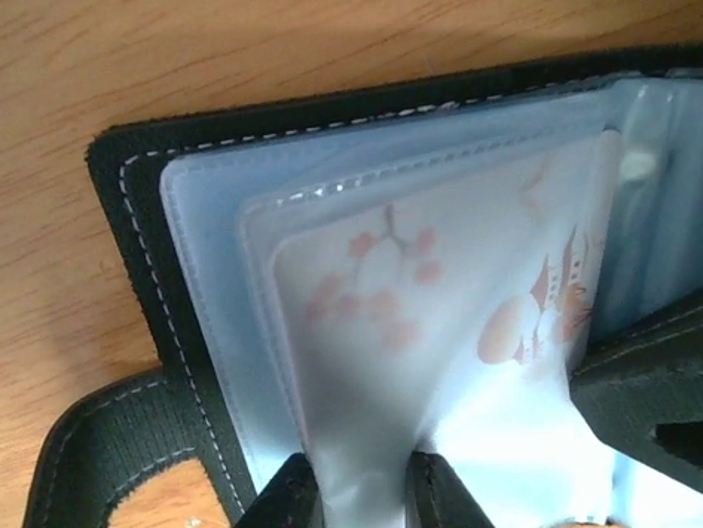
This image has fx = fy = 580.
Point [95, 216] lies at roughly 8.5 centimetres from the camera.
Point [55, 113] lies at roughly 7.7 centimetres from the camera.
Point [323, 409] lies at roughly 8.9 centimetres from the camera.
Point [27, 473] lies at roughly 11.0 centimetres from the camera.
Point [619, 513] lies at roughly 12.0 centimetres from the camera.
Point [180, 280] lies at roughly 8.6 centimetres from the camera.
